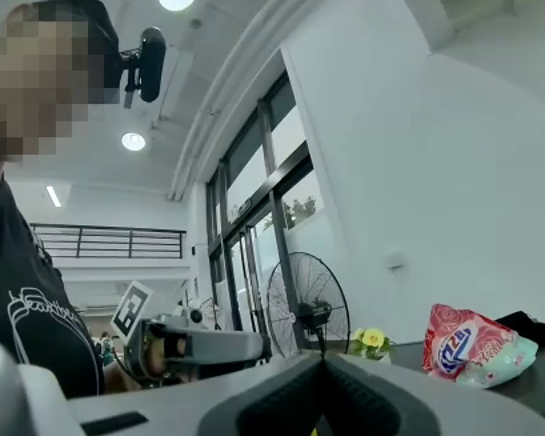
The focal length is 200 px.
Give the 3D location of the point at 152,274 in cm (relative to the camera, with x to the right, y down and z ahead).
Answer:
(-284.0, 118.1, 446.4)

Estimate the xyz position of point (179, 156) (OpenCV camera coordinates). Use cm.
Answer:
(-223.1, -147.8, 484.4)

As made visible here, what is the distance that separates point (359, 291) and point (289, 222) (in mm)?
1350

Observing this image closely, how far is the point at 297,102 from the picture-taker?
2.02 m

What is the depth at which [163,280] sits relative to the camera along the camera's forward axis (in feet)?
15.11

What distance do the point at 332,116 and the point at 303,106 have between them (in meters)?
0.49

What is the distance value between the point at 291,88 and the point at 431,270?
3.15 m

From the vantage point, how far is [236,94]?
358.5 centimetres

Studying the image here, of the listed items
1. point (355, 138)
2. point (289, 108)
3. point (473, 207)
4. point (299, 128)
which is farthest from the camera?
point (289, 108)

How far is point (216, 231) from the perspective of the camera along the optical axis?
177.24 inches

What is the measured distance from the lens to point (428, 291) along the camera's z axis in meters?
0.77

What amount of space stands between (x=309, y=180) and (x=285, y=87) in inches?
76.29

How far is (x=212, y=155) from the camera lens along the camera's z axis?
15.103 ft

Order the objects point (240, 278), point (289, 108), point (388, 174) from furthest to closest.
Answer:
point (240, 278) → point (289, 108) → point (388, 174)

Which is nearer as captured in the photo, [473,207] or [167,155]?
[473,207]

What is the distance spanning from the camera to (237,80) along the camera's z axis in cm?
337.2

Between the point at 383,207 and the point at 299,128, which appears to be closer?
the point at 383,207

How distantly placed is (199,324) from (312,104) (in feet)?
6.71

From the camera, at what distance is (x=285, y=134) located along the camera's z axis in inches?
107.23

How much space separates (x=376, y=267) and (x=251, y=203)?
7.305 feet

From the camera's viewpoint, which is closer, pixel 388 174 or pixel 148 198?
pixel 388 174

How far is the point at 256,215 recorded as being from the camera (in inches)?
116.63

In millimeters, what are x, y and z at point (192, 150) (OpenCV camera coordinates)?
(-1794, -1521, 4554)
